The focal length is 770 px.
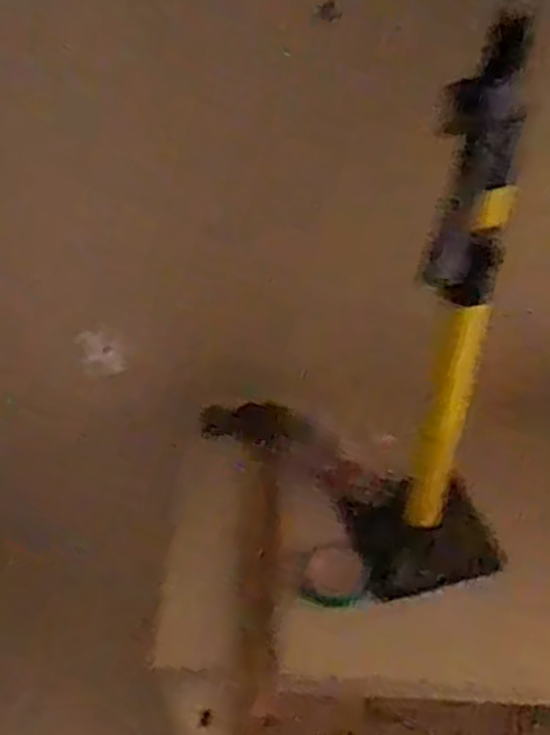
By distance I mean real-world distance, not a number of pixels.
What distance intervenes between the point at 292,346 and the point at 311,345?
0.063 feet

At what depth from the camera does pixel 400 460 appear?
760mm

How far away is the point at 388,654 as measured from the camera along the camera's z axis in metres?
1.27

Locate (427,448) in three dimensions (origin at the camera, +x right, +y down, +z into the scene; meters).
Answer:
(0.146, 0.077, 0.733)

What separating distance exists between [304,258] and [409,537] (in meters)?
0.30

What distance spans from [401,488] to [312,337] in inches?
6.93

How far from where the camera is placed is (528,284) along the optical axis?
104.5 centimetres

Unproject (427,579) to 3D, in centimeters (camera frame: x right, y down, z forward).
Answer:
(14.6, 20.2, 73.6)

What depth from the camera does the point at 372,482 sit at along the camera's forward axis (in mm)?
759

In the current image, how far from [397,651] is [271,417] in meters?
0.67

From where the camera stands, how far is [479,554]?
74.0 centimetres

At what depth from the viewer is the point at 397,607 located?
50.36 inches

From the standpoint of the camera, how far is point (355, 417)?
77.9 cm

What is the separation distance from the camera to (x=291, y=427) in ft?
2.56

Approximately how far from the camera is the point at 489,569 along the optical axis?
0.74 meters

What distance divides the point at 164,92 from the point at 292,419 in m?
0.34

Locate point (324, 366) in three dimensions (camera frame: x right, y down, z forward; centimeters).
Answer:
(5.1, -0.1, 79.5)

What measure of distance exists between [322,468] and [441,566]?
147 millimetres
